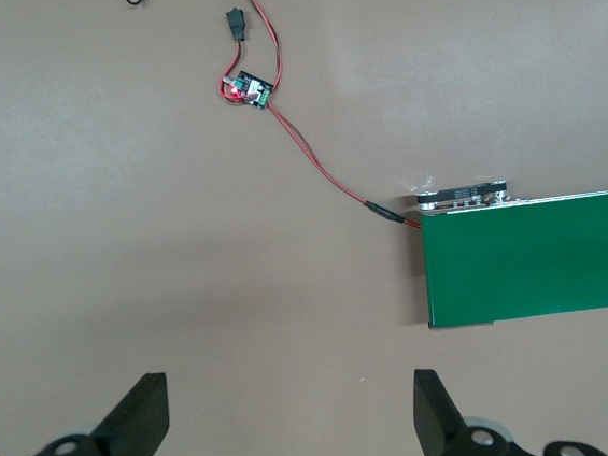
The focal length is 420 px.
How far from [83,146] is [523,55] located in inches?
24.17

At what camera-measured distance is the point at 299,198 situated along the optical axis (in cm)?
58.7

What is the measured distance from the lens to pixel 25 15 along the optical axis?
22.19 inches

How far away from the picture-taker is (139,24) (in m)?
0.56

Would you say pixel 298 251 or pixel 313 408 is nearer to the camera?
pixel 298 251

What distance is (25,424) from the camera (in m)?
0.67

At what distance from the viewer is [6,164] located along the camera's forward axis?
0.60 m

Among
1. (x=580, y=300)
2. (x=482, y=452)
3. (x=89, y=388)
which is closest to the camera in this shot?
(x=482, y=452)

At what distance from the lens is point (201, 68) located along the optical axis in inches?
22.17

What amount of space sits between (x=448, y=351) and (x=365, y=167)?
301 millimetres

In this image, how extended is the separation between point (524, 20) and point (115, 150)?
1.902 feet

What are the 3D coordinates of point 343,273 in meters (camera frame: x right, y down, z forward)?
(0.058, 0.066, 0.603)

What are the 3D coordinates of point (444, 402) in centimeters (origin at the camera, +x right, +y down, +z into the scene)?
(4.2, 5.2, 12.3)

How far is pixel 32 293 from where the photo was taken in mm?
634

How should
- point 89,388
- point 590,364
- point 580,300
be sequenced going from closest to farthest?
point 580,300
point 590,364
point 89,388

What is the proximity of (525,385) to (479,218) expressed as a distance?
0.30 m

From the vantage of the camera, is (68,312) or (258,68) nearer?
(258,68)

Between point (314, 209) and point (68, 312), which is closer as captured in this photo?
point (314, 209)

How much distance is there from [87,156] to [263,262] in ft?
0.95

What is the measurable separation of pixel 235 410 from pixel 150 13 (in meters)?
0.58

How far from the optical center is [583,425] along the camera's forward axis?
2.047 ft

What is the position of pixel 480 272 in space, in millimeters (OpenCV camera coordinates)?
(224, 57, 520)

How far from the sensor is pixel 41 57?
0.57 m
